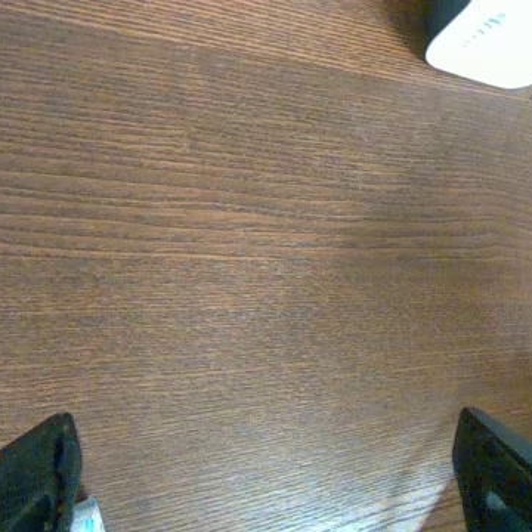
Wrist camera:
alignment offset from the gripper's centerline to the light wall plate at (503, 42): right by 0.13 metres / up by 0.07 metres
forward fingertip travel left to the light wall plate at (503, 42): 0.22 metres
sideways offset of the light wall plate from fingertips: right by 0.13 metres
